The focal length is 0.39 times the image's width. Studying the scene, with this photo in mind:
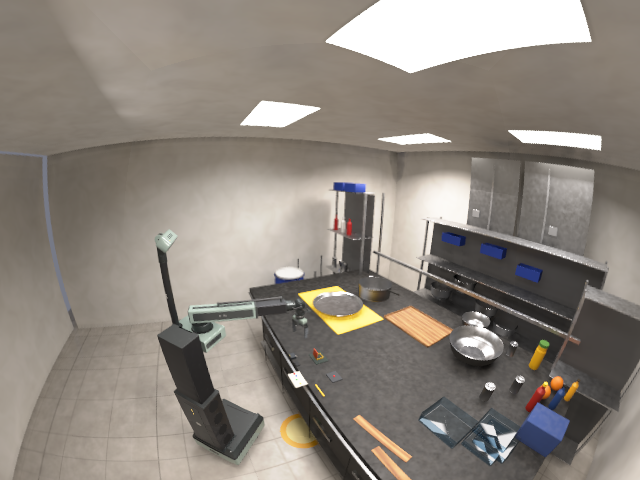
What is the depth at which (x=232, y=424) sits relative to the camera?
68.73 inches

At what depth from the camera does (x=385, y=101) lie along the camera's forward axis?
1752mm

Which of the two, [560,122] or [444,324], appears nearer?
[560,122]

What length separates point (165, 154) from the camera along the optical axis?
3.11 metres

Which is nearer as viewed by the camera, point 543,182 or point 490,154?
point 543,182

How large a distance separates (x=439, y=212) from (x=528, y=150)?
2.13 meters

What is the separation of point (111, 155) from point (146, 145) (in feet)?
1.98

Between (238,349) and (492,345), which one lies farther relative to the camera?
(238,349)

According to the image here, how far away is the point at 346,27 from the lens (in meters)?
0.75

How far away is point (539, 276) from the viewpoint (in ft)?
6.59

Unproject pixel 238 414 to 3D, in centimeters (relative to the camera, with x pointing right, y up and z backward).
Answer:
(-76.7, -164.2, -187.3)

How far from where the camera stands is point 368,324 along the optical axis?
251.3 cm

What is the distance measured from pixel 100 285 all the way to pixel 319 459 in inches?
158.70

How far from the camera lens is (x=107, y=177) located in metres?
2.73

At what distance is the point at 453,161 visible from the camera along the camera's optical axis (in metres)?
3.91

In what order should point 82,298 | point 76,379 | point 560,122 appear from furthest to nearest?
point 82,298, point 76,379, point 560,122

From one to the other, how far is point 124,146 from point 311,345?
3.74 m

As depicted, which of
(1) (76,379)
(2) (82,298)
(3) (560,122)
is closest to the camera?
(3) (560,122)

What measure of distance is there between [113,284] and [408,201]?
19.097 feet

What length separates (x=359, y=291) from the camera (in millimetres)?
3161

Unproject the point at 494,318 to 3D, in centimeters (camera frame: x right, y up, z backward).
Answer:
(225.8, -101.6, -258.5)

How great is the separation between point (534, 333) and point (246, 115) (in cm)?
417.5

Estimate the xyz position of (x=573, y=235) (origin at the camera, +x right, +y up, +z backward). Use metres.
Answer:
(3.017, 0.054, -1.886)
